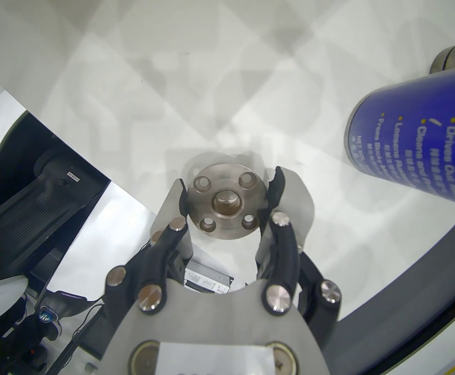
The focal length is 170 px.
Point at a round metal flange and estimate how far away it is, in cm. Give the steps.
Location: (226, 203)
Opposite edges: (226, 163), (226, 239)
Size in pixels = 239 - 163 = 76 px
Real size ≈ 5.2 cm
Depth = focal length * real size / size in pixels = 170 * 5.2 / 76 = 11.6 cm
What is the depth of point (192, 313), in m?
0.053
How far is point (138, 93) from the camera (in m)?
0.122
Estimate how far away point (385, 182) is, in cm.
12.5
